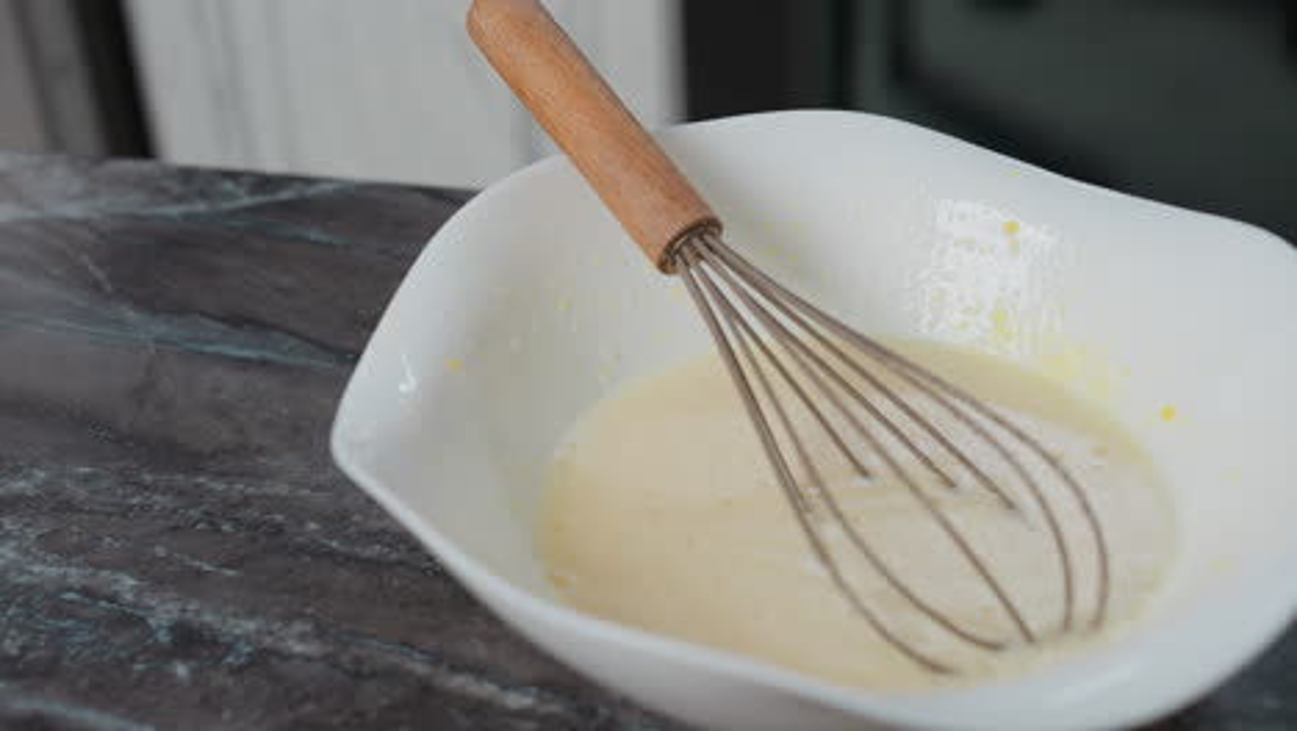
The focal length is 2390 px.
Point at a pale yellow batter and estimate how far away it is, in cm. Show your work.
Location: (760, 577)
Edge pixels: (544, 516), (1170, 544)
Span in pixels = √((1170 − 544)² + (544 − 516)²) = 627 px
True span ≈ 15.0 cm
Depth = focal length × true span ÷ span in pixels = 2390 × 15.0 ÷ 627 = 57.2 cm
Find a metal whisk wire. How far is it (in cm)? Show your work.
Location: (807, 347)
Edge pixels: (674, 253), (1096, 624)
Span in pixels = √((1096 − 674)² + (624 − 253)²) = 562 px
True span ≈ 14.5 cm
Depth = focal length × true span ÷ span in pixels = 2390 × 14.5 ÷ 562 = 61.7 cm
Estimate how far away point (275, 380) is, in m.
0.669
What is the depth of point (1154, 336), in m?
0.603
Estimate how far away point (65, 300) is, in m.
0.718
